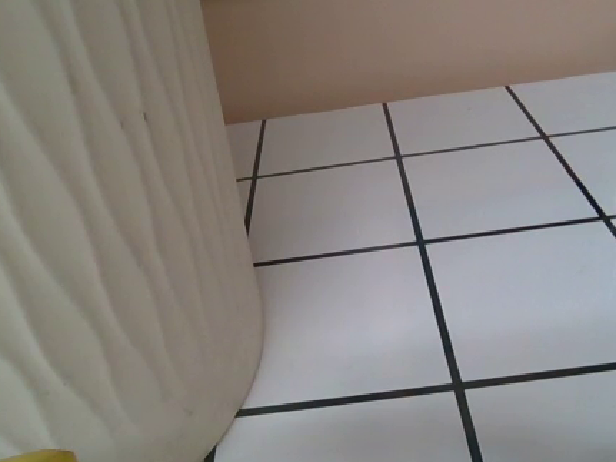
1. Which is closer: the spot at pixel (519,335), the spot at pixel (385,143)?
The closer one is the spot at pixel (519,335).
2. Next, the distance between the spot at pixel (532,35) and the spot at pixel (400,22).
Somewhere around 0.107 m.
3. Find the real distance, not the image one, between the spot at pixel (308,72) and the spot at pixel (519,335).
The distance is about 0.309 m.
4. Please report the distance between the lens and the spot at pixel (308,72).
0.474 m from the camera.
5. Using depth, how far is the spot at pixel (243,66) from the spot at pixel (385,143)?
Close to 0.145 m.
